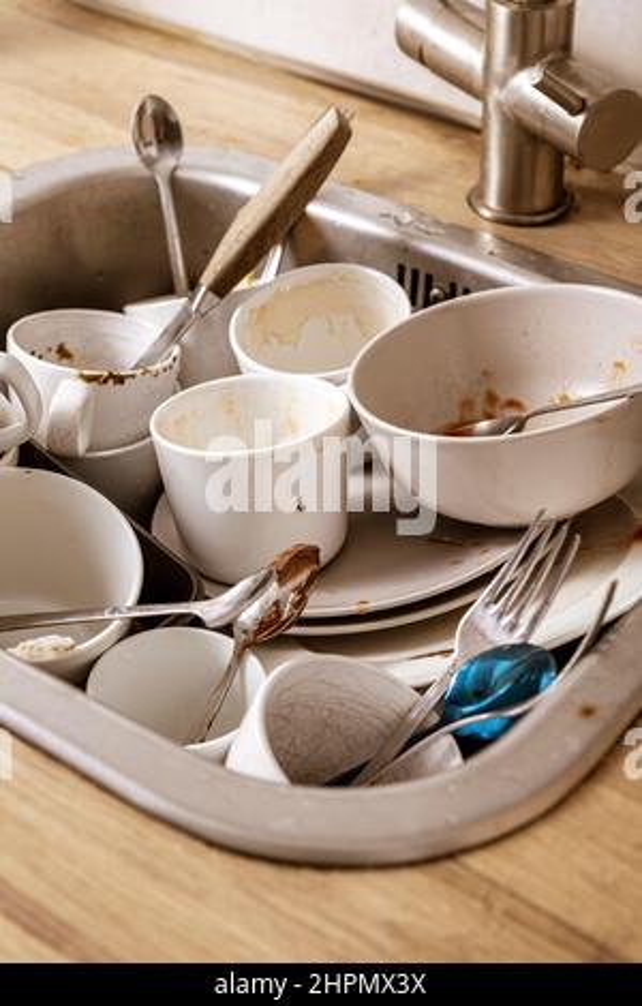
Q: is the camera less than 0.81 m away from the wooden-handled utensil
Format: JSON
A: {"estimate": false}
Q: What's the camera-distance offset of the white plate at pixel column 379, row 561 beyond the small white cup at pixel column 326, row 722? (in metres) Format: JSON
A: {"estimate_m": 0.19}
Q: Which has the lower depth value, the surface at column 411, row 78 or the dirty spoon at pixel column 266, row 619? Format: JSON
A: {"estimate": "dirty spoon at pixel column 266, row 619"}
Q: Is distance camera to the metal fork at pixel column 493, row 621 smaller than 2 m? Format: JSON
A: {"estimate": true}
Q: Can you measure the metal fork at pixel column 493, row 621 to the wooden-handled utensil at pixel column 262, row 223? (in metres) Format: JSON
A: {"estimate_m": 0.35}
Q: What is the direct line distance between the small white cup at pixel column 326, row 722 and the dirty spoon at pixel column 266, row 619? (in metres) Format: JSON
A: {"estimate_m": 0.08}
